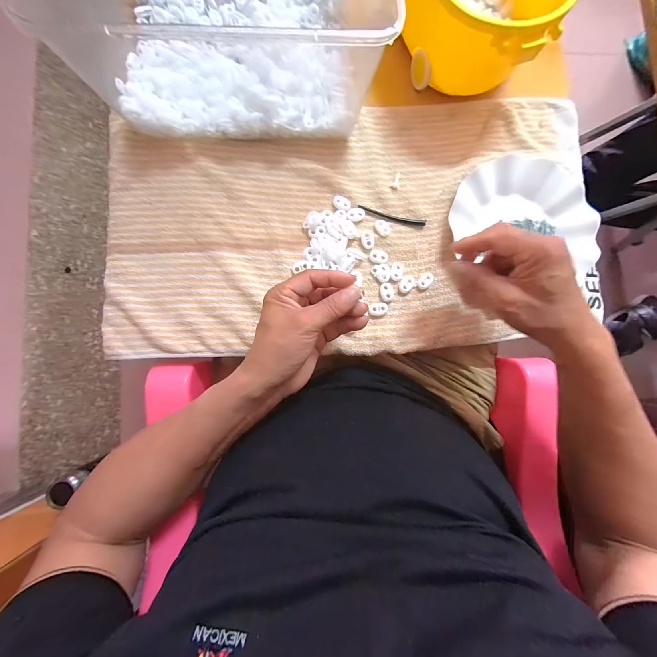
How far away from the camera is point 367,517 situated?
226 mm

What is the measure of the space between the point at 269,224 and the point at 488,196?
10.98 inches

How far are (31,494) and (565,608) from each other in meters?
1.040

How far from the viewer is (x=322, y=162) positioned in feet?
1.220

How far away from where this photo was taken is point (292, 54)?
0.332 meters

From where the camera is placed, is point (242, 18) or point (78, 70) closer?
point (78, 70)

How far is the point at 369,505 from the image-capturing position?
236mm

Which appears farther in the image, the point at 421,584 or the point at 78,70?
the point at 78,70

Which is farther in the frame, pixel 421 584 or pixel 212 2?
pixel 212 2

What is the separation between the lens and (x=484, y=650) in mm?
166

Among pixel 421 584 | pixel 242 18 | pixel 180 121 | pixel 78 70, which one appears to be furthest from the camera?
pixel 242 18

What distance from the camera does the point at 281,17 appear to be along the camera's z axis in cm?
36.1

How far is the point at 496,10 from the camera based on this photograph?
372 mm

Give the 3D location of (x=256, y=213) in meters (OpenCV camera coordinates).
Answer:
(-0.088, -0.139, 0.359)

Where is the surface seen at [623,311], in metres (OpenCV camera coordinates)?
(0.918, -0.054, 0.921)

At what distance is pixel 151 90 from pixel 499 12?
1.436ft

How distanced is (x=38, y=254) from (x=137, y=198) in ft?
2.366

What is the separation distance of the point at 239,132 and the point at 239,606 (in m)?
0.432

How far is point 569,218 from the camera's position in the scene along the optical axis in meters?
0.376

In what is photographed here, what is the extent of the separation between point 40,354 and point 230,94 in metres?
0.802

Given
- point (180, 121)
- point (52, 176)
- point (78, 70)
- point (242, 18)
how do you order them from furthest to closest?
point (52, 176), point (242, 18), point (180, 121), point (78, 70)

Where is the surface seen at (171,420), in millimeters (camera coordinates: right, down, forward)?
(-146, 86, 275)

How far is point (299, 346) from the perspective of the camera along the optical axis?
25.2cm
